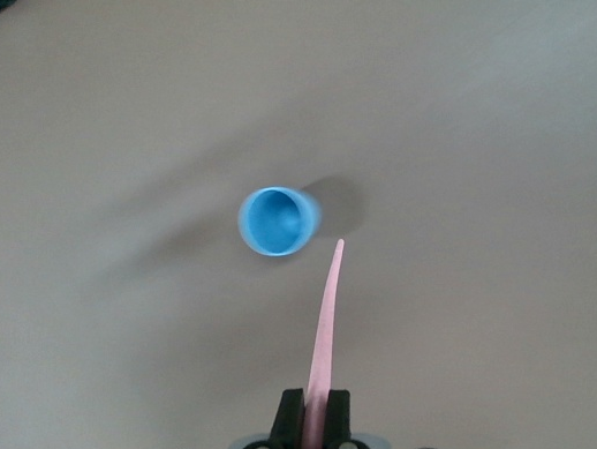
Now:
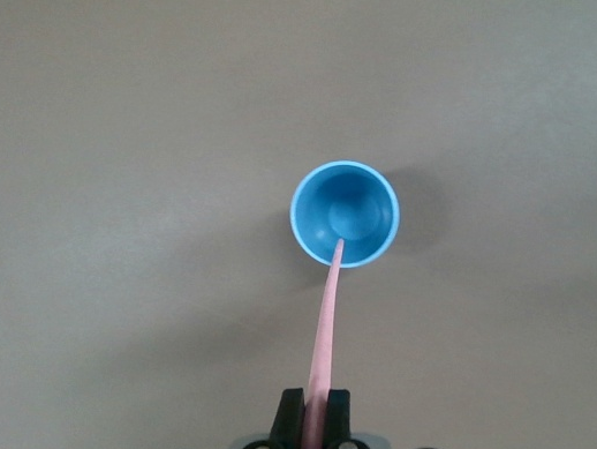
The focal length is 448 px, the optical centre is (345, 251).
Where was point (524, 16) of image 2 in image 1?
[396, 53]
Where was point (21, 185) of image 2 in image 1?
[75, 222]
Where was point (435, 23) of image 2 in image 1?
[333, 68]
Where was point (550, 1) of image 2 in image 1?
[413, 39]
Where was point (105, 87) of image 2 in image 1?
[117, 146]
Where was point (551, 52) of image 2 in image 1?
[419, 76]
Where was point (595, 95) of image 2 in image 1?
[455, 103]
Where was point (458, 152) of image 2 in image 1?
[364, 159]
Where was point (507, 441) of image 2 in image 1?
[429, 358]
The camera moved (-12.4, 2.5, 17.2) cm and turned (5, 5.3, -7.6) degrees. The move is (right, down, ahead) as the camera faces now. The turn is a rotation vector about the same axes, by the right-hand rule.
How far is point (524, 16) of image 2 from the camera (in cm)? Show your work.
Same point in image 1: (396, 53)
Lens distortion: small
Without the rotation = (396, 53) rotated by (-5, -5.3, 7.6) degrees = (376, 105)
Disparity in x = 376 − 524 = -148 px
Pixels from centre = 376 − 345 = 31 px
Depth = (focal length × move right − pixels from centre × move ahead) ÷ disparity = (448 × (-12.4) − 31 × 17.2) ÷ (-148) = (-5555.2 − 533.2) ÷ (-148) = -6088.4 ÷ (-148) = 41.1 cm
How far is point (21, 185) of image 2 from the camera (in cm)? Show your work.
Same point in image 1: (75, 222)
Lens distortion: small
Without the rotation = (75, 222) rotated by (-5, -5.3, 7.6) degrees = (21, 220)
Disparity in y = 220 − 185 = 35 px
Pixels from centre = 220 − 251 = -31 px
Depth = (focal length × move down − pixels from centre × move ahead) ÷ disparity = (448 × 2.5 − (-31) × 17.2) ÷ 35 = (1120 − (-533.2)) ÷ 35 = 1653.2 ÷ 35 = 47.2 cm
